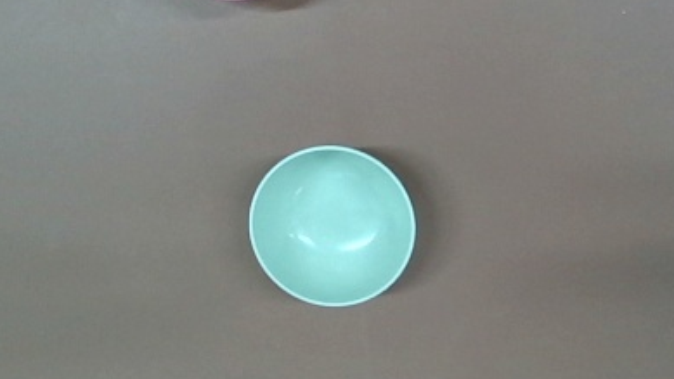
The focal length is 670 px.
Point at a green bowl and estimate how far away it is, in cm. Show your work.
Location: (333, 224)
Edges: (250, 225), (414, 225)
Apparent size = 414 − 250 = 164 px
Real size ≈ 13.8 cm
Distance from the camera = focal length × real size ÷ apparent size = 670 × 13.8 ÷ 164 = 56.4 cm
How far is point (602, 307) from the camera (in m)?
0.61
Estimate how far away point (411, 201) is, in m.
0.60
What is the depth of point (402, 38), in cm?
56.6
